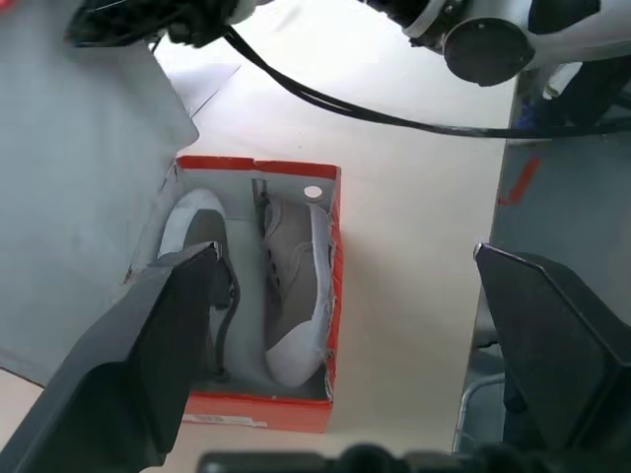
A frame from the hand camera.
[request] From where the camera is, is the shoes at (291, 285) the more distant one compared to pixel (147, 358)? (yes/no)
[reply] Yes.
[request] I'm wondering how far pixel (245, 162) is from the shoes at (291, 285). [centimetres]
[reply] 11.8 cm.
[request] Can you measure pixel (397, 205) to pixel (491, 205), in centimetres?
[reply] 10.0 cm.
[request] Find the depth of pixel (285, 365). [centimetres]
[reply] 24.3 cm.
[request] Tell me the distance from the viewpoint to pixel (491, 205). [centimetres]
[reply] 40.7 cm.
